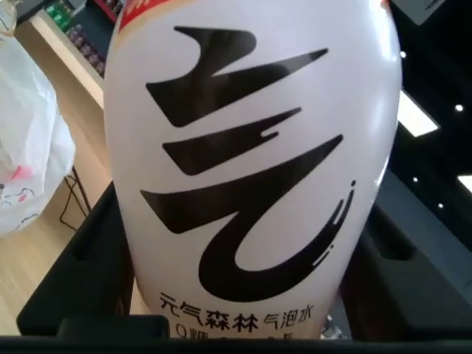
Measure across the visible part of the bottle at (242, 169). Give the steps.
Actual size: about 6.2 cm
Edges: (112, 169), (383, 169)
Apparent size = 383 - 112 = 271 px
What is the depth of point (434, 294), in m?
0.069
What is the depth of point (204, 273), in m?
0.074
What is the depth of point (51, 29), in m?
0.525
